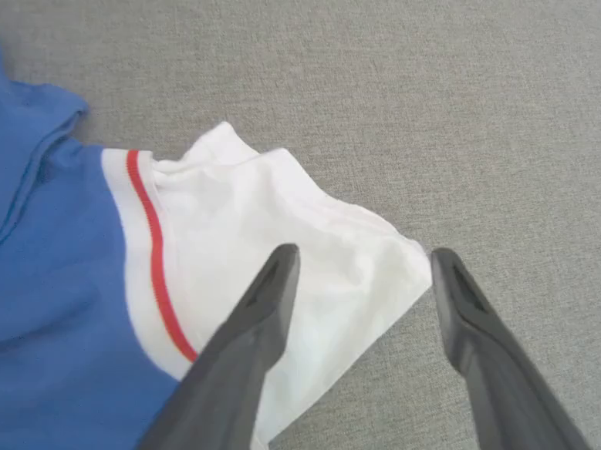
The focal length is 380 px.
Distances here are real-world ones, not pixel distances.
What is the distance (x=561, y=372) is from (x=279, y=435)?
15.5cm

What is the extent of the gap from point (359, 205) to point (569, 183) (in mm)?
145

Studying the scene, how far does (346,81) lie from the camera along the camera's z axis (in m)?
0.225

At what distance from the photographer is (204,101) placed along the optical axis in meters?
0.211

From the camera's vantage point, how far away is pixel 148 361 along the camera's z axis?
0.160 metres

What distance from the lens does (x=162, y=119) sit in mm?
206

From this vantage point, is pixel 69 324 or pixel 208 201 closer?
pixel 69 324

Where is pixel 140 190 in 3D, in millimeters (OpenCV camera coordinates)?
(-72, -16, 182)

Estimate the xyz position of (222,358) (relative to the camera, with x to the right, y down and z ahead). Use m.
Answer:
(-0.015, 0.026, 0.075)

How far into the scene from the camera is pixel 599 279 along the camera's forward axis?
21.1 cm

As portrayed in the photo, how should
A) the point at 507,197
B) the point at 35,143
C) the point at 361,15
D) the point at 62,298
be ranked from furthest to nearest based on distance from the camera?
the point at 361,15, the point at 507,197, the point at 35,143, the point at 62,298

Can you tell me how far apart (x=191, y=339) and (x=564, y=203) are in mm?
227

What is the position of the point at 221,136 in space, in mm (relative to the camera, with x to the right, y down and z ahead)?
(-39, -44, 196)

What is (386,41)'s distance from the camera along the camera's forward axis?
0.237 m

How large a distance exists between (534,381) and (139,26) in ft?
0.819

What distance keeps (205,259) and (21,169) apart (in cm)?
8.6

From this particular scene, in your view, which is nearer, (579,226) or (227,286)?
(227,286)

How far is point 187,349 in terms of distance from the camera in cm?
16.1

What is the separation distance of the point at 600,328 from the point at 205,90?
0.870 ft

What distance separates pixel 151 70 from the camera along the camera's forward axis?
21.4 centimetres

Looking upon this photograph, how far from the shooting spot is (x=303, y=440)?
0.176 metres

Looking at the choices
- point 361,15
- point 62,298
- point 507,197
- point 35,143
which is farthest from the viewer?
point 361,15
